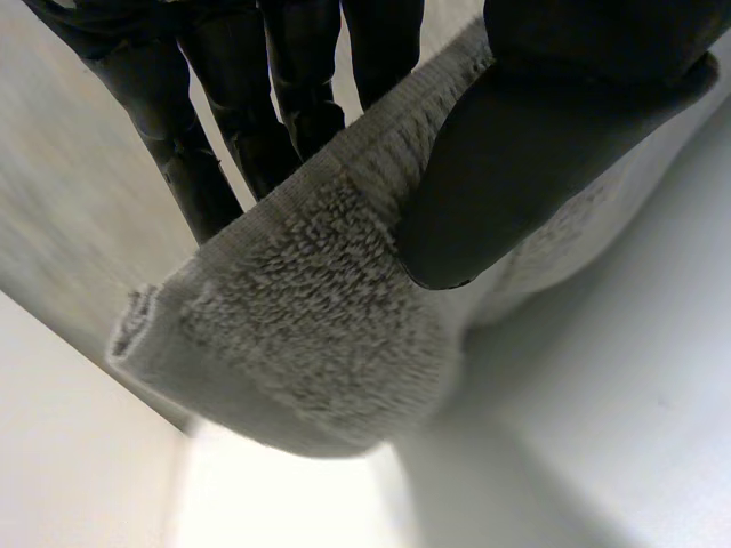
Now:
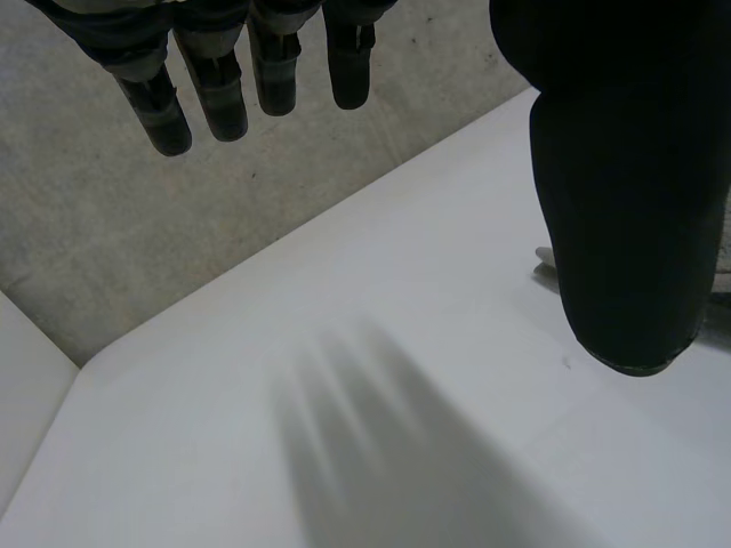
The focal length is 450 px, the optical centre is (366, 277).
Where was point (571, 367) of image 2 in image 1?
[664, 406]
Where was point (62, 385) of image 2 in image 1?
[172, 450]
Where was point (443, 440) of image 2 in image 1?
[557, 486]
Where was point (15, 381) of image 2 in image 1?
[137, 455]
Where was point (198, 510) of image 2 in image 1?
out of view
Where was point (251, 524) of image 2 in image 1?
out of view
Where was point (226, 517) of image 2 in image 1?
out of view
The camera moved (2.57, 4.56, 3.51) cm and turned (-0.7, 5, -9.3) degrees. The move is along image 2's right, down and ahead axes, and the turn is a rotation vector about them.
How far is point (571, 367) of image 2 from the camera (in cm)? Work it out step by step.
In image 1: (664, 406)
Lens distortion: small
Without the rotation = (664, 406) rotated by (0.7, -5, 9.3) degrees = (587, 435)
Shift in y = 435 - 367 = 68 px
Pixels from centre = 435 - 277 = 158 px
Depth = (focal length × move down - pixels from centre × move ahead) / shift = (450 × 4.56 - 158 × 3.51) / 68 = (2052 - 554.58) / 68 = 1497.42 / 68 = 22.0 cm
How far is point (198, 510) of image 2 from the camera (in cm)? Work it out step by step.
In image 1: out of view, so can't triangulate
Depth by eye ≈ 25.3 cm
